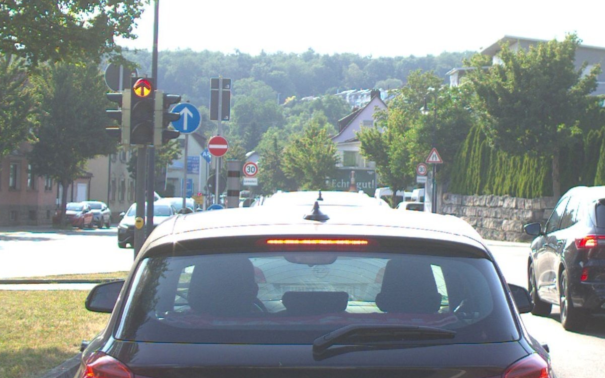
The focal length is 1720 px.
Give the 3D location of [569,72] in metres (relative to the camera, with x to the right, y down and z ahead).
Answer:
(9.68, -4.17, 62.28)

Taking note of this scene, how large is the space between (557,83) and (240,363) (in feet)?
186

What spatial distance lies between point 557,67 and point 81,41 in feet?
152

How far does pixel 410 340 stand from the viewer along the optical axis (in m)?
5.66

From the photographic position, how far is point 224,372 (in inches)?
198

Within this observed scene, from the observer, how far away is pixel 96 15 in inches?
730

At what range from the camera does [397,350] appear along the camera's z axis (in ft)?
17.0

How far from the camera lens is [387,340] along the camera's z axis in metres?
5.55

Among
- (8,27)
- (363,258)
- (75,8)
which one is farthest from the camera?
(75,8)

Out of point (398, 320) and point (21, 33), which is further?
point (21, 33)

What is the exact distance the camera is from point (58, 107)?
7829cm

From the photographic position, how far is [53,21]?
56.3ft

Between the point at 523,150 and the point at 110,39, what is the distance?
46.5 meters

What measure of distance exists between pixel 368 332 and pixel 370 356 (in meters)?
0.40

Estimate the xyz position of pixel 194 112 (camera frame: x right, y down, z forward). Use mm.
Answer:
(-2071, -1464, 33096)

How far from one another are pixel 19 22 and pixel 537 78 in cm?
4673

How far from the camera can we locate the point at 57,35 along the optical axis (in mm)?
17314

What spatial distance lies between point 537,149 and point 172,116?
34358 millimetres

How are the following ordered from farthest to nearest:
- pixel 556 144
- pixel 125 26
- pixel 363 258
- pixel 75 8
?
pixel 556 144, pixel 75 8, pixel 125 26, pixel 363 258

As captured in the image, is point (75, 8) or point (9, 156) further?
point (9, 156)

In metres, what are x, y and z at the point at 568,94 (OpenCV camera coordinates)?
(9.49, -3.34, 61.20)

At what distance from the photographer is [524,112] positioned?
61.7m
